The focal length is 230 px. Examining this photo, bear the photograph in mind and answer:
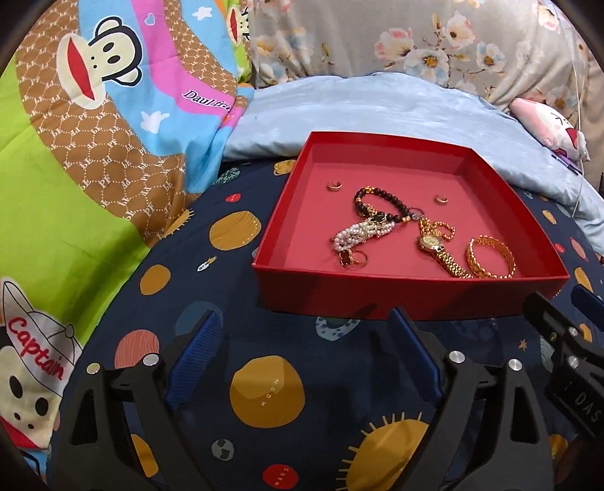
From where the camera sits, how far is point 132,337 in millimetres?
141

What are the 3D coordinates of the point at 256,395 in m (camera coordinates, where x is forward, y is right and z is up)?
(0.115, -0.027, -0.088)

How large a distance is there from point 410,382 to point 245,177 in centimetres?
30.1

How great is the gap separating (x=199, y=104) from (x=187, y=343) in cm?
46.4

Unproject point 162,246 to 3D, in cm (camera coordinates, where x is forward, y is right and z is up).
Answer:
(22.0, -15.3, 0.0)

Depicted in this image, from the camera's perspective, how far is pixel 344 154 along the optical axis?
30.0cm

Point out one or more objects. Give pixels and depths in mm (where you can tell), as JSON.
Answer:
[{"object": "tray", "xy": [412, 298], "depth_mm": 121}, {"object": "cartoon monkey blanket", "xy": [94, 132]}, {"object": "white pearl strand", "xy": [357, 237]}, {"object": "dark brown bead bracelet", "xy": [379, 206]}]

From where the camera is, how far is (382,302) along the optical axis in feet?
0.418

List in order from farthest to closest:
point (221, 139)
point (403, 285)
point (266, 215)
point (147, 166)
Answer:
point (221, 139)
point (147, 166)
point (266, 215)
point (403, 285)

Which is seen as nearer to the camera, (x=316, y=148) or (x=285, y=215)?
(x=285, y=215)

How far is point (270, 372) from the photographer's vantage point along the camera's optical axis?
0.412 feet

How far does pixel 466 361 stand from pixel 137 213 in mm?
294

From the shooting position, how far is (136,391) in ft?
0.155

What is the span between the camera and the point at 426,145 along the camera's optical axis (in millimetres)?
266

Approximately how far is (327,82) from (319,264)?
0.888 m

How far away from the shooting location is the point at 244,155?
1.084ft

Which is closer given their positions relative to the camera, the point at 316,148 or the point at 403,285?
the point at 403,285

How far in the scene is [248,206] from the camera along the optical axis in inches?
10.07
